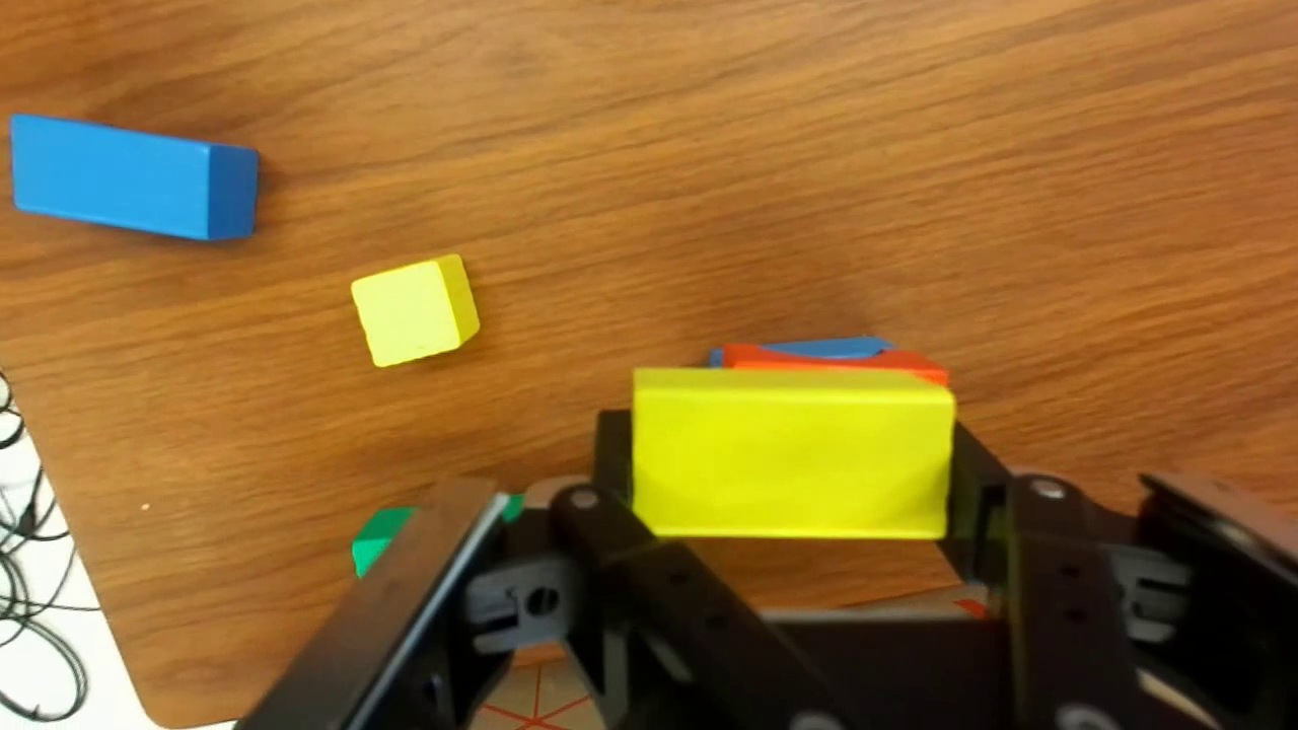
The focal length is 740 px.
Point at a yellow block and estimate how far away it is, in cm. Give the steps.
Pixel: (777, 452)
Opposite edges: (633, 451), (951, 455)
Size in the image = √((951 - 633)² + (455 - 451)²) = 318 px
Physical size ≈ 6.1 cm
Depth = focal length · physical size / size in the image = 740 · 6.1 / 318 = 14.2 cm
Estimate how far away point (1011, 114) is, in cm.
24.6
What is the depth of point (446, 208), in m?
0.255
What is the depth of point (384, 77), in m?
0.246
